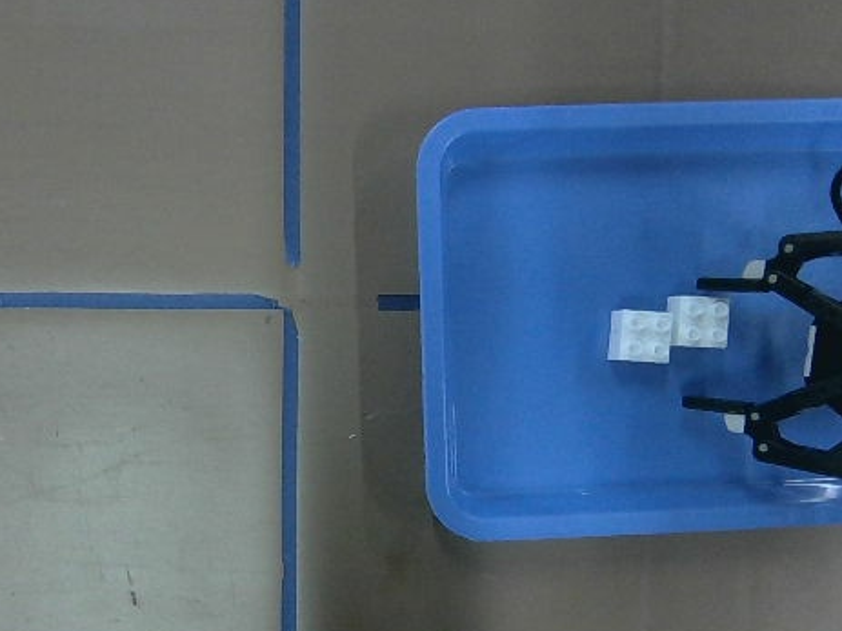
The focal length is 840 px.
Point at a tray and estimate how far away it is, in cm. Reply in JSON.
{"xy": [568, 215], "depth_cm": 54.3}
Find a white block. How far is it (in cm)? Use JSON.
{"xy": [641, 333], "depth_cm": 52.9}
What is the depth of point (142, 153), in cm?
53.6
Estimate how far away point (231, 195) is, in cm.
53.9
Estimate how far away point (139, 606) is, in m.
0.55
